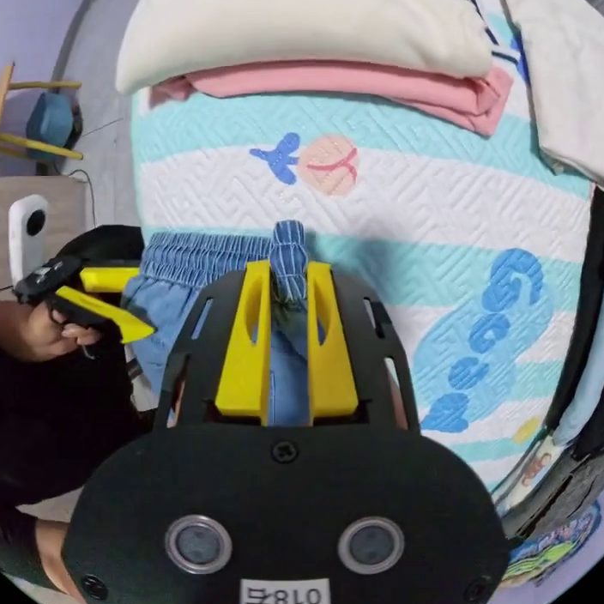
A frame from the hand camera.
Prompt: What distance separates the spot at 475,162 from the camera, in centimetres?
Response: Its depth is about 14.5 cm.

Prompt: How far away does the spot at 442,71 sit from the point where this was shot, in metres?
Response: The camera is 0.098 m from the spot at 442,71.

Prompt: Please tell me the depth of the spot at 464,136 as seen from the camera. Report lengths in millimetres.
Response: 138 mm, roughly.

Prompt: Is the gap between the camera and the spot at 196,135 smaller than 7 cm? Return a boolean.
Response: False

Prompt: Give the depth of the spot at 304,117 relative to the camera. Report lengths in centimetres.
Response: Looks like 15.2 cm.

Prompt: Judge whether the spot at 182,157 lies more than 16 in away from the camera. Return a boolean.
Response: False

